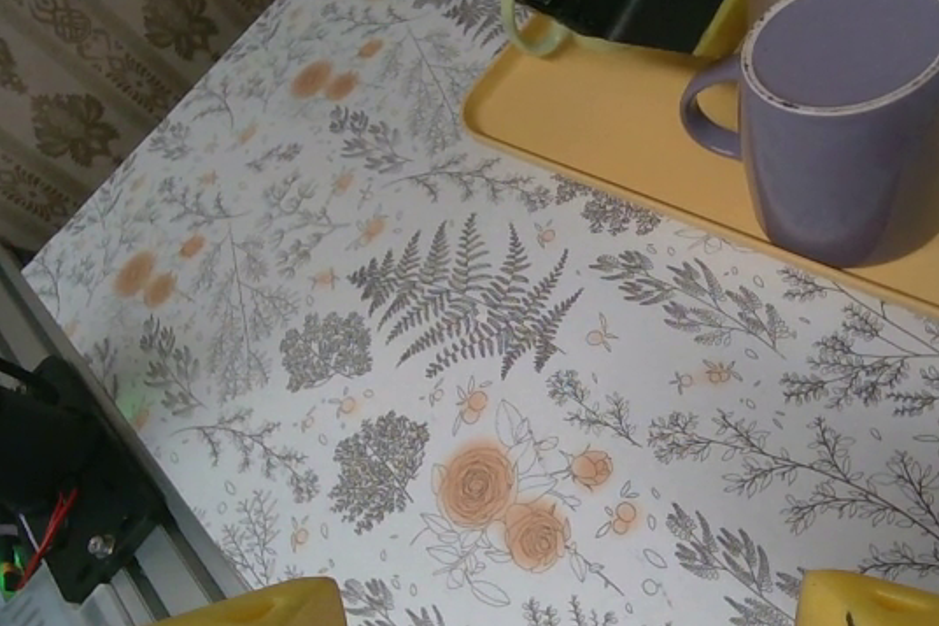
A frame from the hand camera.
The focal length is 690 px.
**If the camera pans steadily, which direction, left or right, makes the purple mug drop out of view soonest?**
left

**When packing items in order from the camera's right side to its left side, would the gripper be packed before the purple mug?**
no

